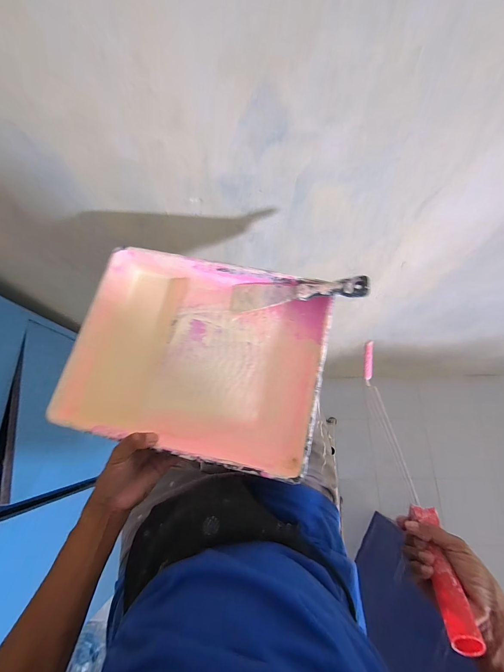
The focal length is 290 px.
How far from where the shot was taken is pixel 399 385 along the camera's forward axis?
6.827ft

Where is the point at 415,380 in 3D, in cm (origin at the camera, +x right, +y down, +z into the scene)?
(113.4, 30.6, 200.2)

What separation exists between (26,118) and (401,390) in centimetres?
229.6

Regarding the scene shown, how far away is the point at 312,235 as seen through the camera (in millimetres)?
628

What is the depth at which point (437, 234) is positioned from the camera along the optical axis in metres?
0.645

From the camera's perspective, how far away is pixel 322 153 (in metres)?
0.440

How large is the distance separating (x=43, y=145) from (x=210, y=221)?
0.929 ft

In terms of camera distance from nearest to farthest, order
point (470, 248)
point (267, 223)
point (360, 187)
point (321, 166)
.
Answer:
1. point (321, 166)
2. point (360, 187)
3. point (267, 223)
4. point (470, 248)

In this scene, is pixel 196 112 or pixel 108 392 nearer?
pixel 196 112

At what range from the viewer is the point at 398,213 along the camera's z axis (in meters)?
0.565

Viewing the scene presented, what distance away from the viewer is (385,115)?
38.6 cm

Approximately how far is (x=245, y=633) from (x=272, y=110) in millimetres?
565

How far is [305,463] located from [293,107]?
452mm

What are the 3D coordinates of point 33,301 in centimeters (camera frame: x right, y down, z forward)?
(-65.8, -10.4, 86.9)

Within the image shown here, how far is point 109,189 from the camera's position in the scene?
1.708 feet

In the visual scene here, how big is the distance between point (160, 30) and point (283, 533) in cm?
58.2

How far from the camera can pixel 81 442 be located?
90.4 cm

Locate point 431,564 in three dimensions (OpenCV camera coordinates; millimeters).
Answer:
(204, 259, 327)

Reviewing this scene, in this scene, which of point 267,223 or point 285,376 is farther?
point 267,223

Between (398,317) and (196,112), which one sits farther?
(398,317)

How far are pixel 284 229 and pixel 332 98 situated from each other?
0.263 m

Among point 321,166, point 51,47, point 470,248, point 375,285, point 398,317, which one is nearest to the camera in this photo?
point 51,47

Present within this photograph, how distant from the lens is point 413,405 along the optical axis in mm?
2100
